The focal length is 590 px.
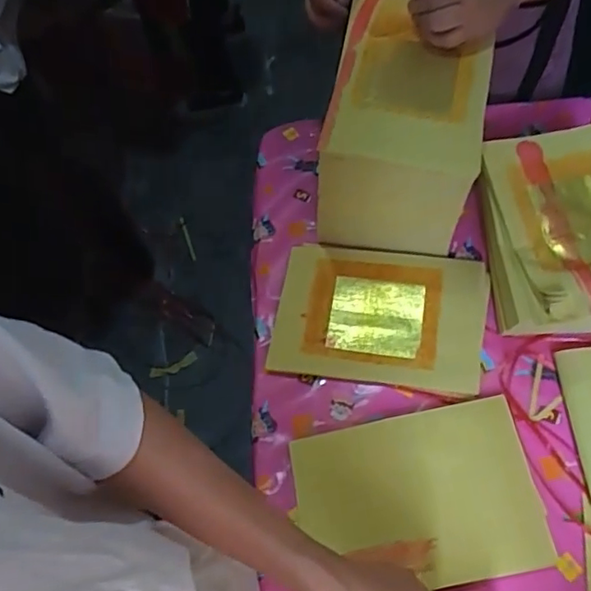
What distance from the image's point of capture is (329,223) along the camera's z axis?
0.699 metres

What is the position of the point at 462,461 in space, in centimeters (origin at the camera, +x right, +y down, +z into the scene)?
(16.3, 16.2, 56.6)

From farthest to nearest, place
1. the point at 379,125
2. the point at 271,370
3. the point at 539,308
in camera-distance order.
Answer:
the point at 271,370 → the point at 379,125 → the point at 539,308

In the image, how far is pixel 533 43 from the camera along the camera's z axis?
0.773 metres

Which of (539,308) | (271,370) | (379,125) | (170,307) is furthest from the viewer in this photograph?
(170,307)

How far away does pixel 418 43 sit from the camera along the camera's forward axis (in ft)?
2.064

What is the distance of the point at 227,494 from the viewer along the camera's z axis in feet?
1.250

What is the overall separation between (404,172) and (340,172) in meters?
0.068

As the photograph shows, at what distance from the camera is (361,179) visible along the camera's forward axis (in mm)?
611

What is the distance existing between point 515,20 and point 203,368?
1068 mm

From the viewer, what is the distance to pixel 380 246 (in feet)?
2.281

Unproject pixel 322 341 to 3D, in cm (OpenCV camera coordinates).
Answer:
(3.1, 5.1, 66.3)

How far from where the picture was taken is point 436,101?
0.601m

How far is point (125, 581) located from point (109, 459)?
0.091 metres

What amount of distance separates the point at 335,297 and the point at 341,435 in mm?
165

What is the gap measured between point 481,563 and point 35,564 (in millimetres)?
436

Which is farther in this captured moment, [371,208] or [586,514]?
[371,208]

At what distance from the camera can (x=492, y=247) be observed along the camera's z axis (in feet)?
2.077

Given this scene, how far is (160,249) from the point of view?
163.3cm

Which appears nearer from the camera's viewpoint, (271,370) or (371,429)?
(371,429)

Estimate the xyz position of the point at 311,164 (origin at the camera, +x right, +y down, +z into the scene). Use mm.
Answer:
(22, -174, 780)

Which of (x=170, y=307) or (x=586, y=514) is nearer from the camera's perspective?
(x=586, y=514)

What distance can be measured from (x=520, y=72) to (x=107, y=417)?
2.413 ft
